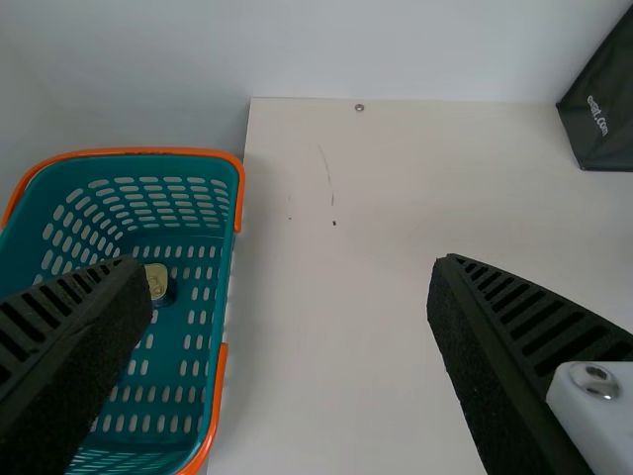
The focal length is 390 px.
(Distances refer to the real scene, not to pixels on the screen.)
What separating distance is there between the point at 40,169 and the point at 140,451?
372 millimetres

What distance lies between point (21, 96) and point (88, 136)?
126mm

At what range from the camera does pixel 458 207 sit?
0.516 m

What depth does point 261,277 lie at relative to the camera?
1.540 ft

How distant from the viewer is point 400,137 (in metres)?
0.569

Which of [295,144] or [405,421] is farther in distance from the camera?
[295,144]

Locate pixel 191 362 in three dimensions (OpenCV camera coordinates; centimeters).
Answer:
(-18.1, 18.9, 55.4)

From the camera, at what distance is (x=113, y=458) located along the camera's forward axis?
44.4 centimetres

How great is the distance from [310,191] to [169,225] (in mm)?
256

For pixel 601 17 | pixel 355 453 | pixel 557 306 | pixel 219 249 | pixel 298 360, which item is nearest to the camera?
pixel 557 306

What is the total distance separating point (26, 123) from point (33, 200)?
0.204m

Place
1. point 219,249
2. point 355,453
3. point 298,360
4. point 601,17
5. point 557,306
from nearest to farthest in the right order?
point 557,306
point 355,453
point 298,360
point 601,17
point 219,249

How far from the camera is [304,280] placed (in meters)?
0.468

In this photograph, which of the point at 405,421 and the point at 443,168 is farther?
the point at 443,168

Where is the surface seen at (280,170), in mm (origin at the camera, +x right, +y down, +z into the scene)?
(-51, -85, 541)

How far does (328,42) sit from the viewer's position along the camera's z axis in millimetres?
514

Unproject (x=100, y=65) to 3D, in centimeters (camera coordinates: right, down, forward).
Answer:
(-31.1, -23.8, 55.0)

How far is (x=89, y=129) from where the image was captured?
2.177 feet

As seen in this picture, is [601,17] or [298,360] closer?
[298,360]

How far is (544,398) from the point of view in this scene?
66 millimetres

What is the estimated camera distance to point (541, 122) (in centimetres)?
58.2

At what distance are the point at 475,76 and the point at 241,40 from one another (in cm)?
33.7

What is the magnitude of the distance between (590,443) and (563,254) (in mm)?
508
